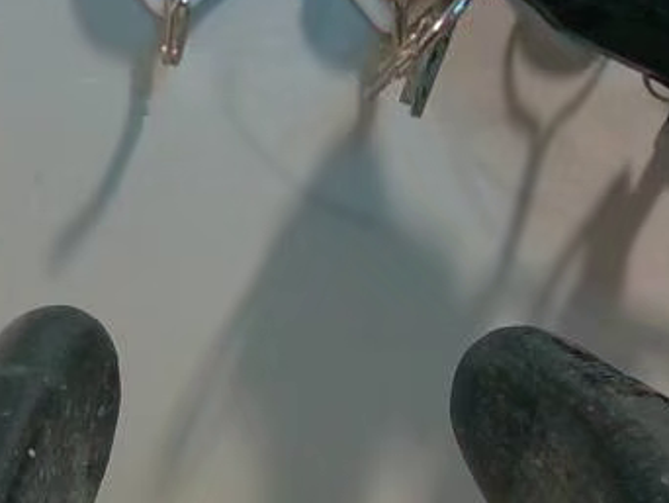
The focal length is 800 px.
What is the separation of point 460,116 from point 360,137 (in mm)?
31

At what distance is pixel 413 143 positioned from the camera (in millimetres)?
240

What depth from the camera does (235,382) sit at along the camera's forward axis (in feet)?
0.780

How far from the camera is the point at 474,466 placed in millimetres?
102

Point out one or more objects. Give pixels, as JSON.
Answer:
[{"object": "keys", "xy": [427, 38]}]

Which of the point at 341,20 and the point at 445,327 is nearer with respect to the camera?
the point at 341,20

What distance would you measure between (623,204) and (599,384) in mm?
194

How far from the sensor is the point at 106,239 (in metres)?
0.218

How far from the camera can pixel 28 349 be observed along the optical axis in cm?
8.3

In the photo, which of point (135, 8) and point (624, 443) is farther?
point (135, 8)

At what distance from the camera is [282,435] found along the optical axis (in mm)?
246

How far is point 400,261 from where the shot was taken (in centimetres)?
24.6

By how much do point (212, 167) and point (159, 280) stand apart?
1.41 inches

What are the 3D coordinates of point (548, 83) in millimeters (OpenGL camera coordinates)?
(63, 50, -249)

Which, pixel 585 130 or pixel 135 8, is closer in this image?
pixel 135 8

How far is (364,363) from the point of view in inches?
9.81

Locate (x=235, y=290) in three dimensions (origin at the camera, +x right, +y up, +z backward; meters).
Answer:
(-0.029, -0.012, -0.232)

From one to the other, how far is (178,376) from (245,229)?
0.158ft
